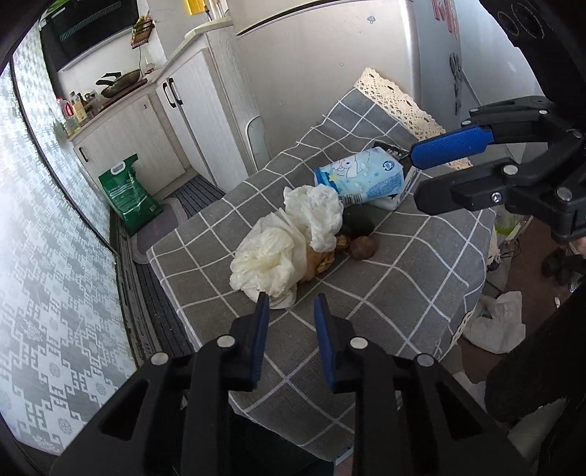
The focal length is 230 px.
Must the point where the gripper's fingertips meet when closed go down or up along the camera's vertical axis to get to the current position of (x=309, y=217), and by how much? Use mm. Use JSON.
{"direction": "up", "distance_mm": 52}

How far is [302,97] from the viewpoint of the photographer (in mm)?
362

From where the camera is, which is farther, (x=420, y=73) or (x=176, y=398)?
(x=420, y=73)

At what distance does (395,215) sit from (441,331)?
4.30 inches

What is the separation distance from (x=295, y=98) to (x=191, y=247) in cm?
35.0

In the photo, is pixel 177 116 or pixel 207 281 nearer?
pixel 207 281

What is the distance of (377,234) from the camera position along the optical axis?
179mm

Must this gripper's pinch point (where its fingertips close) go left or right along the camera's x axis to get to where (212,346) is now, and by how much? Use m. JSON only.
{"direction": "left", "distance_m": 0.028}

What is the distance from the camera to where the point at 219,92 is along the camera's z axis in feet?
1.493

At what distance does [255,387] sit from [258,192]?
20.0 cm

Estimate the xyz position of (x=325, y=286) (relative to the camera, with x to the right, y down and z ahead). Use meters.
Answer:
(0.024, 0.031, 0.154)

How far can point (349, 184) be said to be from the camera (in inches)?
7.30

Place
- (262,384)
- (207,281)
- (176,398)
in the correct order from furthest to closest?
(207,281) → (262,384) → (176,398)

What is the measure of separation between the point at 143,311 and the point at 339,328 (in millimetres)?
860

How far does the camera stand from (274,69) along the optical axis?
1.161 feet

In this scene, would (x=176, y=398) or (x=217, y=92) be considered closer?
(x=176, y=398)

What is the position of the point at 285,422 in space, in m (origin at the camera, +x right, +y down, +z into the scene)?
(-0.003, 0.098, 0.094)

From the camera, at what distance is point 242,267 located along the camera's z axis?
16.3 centimetres

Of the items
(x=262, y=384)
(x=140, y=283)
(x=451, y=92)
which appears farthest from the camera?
(x=140, y=283)

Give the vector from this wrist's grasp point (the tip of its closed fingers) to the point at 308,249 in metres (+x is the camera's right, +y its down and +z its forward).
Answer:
(0.012, -0.030, 0.027)

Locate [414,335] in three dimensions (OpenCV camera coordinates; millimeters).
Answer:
(77, 59, 117)

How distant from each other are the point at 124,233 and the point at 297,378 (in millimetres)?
1342

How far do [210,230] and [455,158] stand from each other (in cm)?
21.6

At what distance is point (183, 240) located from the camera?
210 mm

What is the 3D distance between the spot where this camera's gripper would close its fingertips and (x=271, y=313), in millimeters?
28

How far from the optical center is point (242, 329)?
0.087 meters

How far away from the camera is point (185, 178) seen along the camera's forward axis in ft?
4.315
